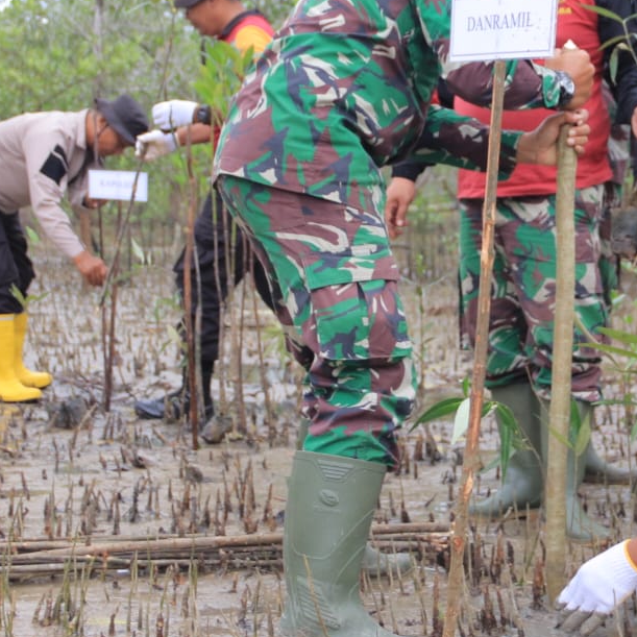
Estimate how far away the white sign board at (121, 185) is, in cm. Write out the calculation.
Endpoints: (87, 183), (148, 187)
Actual size ~ 25.4 cm
Size in pixels = sqrt((148 - 87)**2 + (187 - 183)**2) = 61 px
Focal length ~ 1210 px
Distance = focal length * actual size / size in pixels = 1210 * 25.4 / 61 = 503.8 cm
